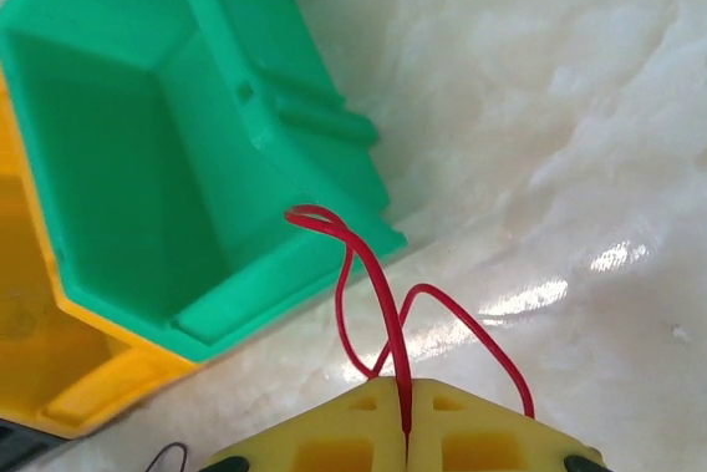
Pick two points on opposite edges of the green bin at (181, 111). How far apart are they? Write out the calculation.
True size ≈ 13.1 cm
Edges: (32, 167), (331, 82)
Apparent size = √((331 - 32)² + (167 - 82)²) = 311 px
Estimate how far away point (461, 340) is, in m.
0.199
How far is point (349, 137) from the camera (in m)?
0.197
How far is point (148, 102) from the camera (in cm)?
26.7
